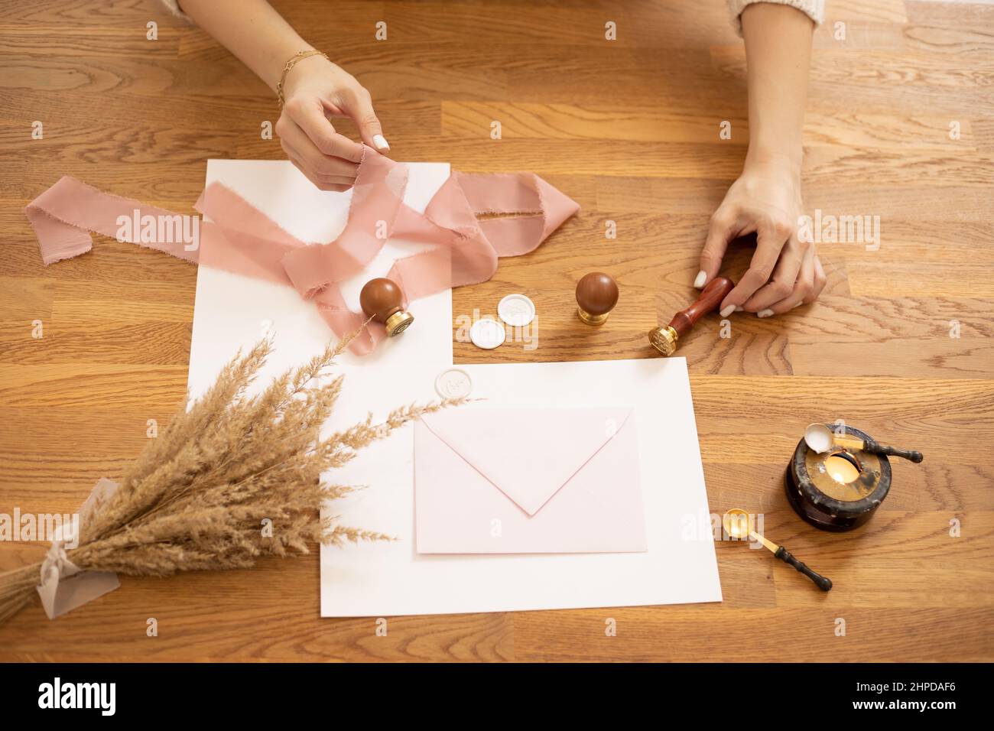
What depth would a depth sensor at the camera report for the pink silk ribbon near [319, 267] (cm)? Number only.
83.7
real length of the pink envelope near [527, 480] (cm)? Number only.
17.1
If you measured the wax seal stamp near [690, 315] with a tape, what would you get along its longest side (cm)? Number only.
8.3
What's the biggest dimension of the gold wax melting spoon near [829, 439] (cm)? Number only.
9.2
